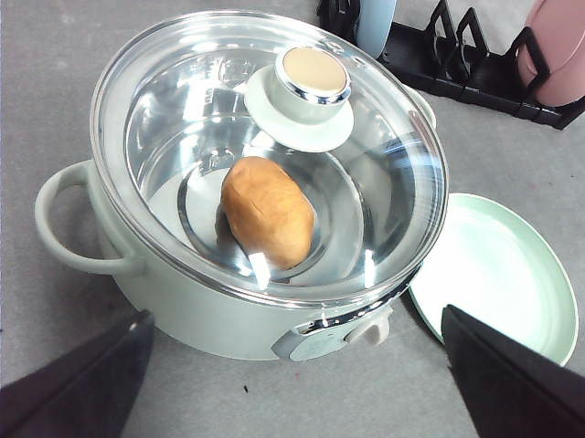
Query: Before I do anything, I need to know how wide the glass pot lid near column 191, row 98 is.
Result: About 23.7 centimeters.
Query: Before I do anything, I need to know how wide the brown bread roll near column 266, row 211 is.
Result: About 6.1 centimeters.
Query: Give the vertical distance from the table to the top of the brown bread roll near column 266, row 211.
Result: About 10.6 centimeters.
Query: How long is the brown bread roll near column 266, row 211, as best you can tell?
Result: About 8.7 centimeters.
